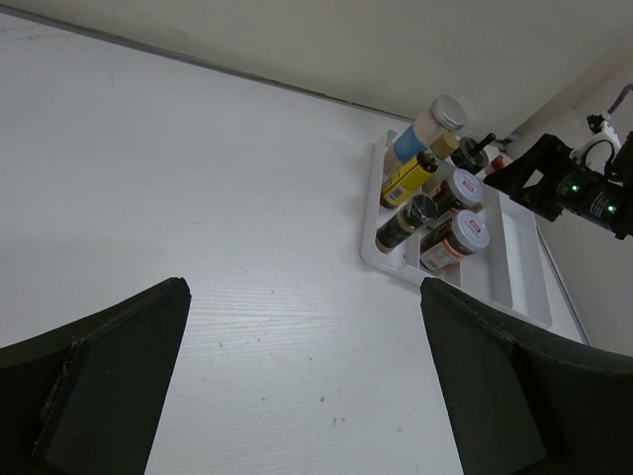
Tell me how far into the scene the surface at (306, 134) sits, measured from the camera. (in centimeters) 62.1 centimeters
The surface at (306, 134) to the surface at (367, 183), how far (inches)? 5.0 inches
